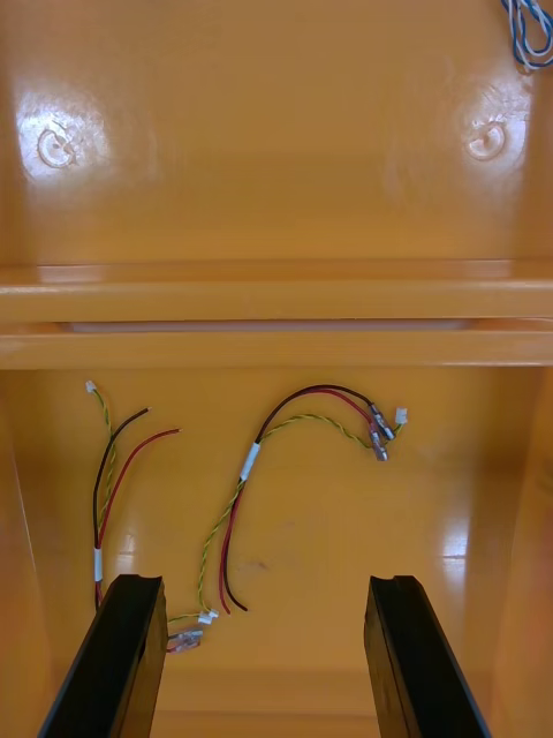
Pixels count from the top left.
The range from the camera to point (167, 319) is 17.9 centimetres.
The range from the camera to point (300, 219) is 22.7 centimetres.
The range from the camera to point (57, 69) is 21.2 centimetres.
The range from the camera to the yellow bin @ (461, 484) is 26.5 centimetres.
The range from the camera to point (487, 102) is 21.0 centimetres.
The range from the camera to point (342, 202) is 22.5 centimetres.
